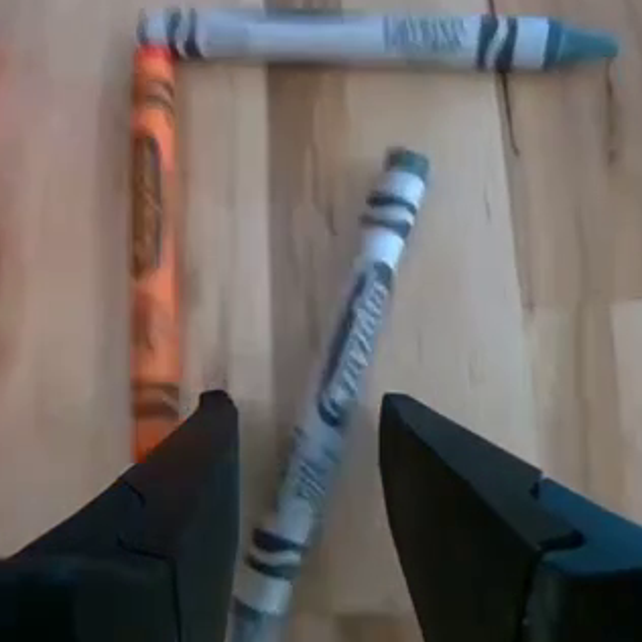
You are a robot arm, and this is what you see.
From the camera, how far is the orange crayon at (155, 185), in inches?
About 5.0 in from the camera.

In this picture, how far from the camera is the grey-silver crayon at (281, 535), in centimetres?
Close to 10.7 cm.

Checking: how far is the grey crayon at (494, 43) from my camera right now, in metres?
Its depth is about 0.121 m.

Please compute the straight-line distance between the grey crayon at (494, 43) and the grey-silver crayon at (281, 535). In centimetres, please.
roughly 9.6 cm

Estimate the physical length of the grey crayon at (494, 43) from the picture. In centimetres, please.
My estimate is 9.2 cm.

